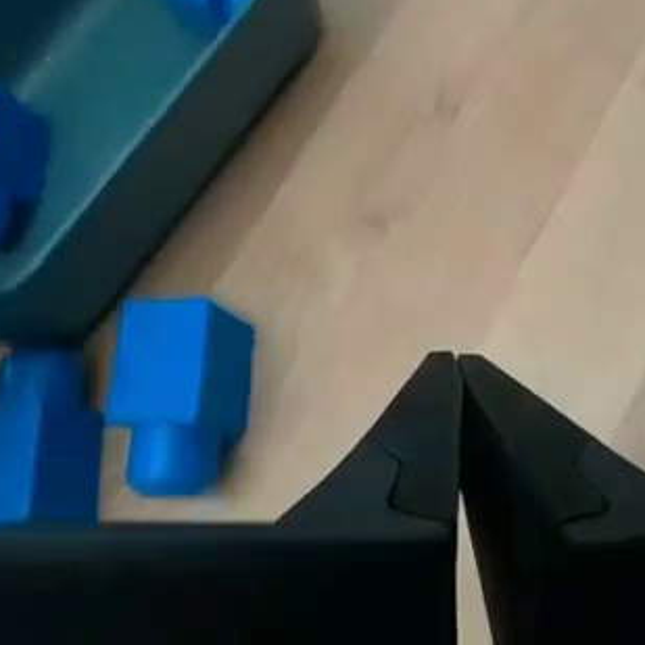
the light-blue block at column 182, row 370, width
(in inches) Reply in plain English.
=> About 1.7 in.
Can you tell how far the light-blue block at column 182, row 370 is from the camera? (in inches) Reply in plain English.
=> That's 8.0 in.
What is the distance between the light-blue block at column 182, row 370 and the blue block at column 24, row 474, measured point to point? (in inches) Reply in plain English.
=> Roughly 2.3 in.
